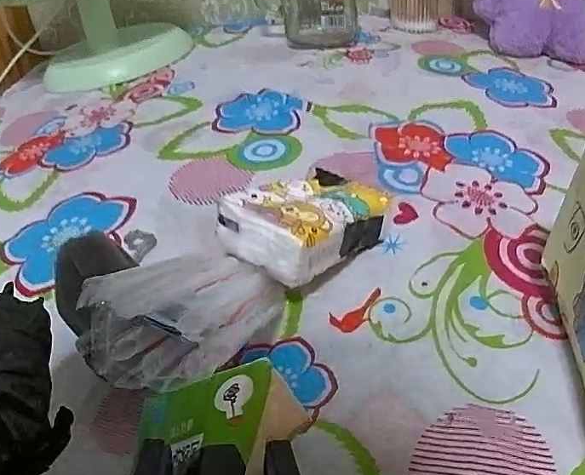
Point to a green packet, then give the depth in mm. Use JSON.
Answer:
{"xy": [220, 424], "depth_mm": 109}

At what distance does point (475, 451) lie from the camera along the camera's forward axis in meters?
0.167

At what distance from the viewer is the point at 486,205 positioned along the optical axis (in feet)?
0.920

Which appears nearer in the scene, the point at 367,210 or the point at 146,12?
the point at 367,210

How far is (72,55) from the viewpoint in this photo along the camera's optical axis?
530 millimetres

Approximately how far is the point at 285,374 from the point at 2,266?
0.606 feet

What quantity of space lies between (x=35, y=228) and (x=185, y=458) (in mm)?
240

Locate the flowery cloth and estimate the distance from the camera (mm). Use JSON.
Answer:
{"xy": [475, 466], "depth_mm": 162}

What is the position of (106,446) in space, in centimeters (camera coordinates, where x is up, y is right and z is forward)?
(-7.8, -7.0, 17.8)

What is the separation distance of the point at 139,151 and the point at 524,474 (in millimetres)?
314

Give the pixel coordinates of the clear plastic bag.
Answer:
(169, 313)

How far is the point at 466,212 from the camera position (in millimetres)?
278

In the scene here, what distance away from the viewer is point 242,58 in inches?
19.67

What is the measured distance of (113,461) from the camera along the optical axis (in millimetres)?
173

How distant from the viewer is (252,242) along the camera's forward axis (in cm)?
21.7

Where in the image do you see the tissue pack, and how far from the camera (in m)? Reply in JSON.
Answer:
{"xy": [305, 228], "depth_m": 0.214}

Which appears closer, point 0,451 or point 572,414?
point 0,451

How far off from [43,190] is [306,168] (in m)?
0.181

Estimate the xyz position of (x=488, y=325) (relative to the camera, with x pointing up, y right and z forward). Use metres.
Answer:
(-0.035, 0.086, 0.214)

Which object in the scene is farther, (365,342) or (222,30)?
(222,30)

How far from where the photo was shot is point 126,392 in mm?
198
